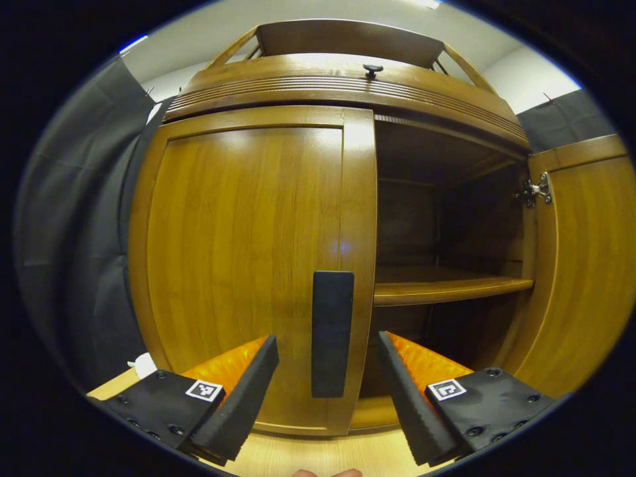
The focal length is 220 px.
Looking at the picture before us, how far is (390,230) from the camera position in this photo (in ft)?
1.71

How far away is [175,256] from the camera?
184 mm

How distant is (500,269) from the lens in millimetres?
272

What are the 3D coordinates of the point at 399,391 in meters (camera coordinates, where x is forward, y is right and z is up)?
(0.075, 0.041, -0.089)

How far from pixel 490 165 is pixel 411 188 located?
0.834ft

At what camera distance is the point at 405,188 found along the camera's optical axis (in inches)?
20.15

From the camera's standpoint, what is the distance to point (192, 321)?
183 mm

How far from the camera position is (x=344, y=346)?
0.470 feet

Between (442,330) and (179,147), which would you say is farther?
(442,330)

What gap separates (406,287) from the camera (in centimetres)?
22.2

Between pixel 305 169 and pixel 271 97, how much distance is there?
0.390 ft

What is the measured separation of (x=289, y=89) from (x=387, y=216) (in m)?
0.42

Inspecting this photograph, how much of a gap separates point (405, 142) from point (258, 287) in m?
0.29

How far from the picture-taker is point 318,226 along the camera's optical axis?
0.610 ft

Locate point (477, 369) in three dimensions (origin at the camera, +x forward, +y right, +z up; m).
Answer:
(0.253, 0.321, -0.301)

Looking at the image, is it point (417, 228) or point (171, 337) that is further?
point (417, 228)

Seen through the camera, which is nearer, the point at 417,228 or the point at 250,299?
the point at 250,299

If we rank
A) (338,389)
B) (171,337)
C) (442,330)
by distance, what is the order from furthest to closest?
(442,330), (171,337), (338,389)

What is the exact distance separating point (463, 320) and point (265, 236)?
18.18 inches

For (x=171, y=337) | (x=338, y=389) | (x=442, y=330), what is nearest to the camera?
(x=338, y=389)

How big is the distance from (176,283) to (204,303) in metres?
0.04

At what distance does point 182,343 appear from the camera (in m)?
0.18

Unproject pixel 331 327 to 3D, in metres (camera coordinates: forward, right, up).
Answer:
(0.143, 0.009, -0.074)
